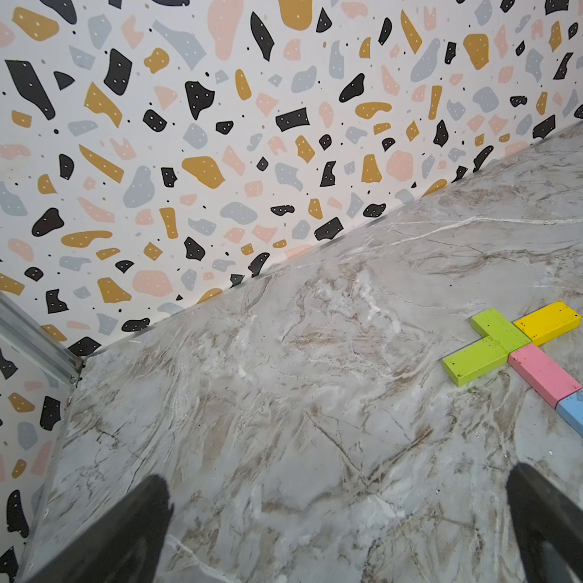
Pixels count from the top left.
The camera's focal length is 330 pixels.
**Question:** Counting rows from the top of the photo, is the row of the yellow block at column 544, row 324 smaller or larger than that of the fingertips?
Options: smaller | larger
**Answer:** smaller

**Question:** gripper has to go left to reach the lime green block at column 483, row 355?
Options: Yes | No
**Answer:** No

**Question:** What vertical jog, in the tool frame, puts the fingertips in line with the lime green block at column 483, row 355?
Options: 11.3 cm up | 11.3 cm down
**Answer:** 11.3 cm down

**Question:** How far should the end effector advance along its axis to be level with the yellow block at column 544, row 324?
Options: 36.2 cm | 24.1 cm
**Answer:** 24.1 cm

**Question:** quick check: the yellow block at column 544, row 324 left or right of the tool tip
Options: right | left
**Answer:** right

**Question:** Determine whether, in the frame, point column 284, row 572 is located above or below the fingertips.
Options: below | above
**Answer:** below

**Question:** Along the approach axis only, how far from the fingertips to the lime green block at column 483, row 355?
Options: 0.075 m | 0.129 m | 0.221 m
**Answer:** 0.221 m

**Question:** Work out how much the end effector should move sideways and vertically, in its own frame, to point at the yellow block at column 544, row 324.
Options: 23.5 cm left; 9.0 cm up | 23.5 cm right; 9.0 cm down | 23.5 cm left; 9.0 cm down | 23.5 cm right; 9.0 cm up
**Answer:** 23.5 cm right; 9.0 cm down

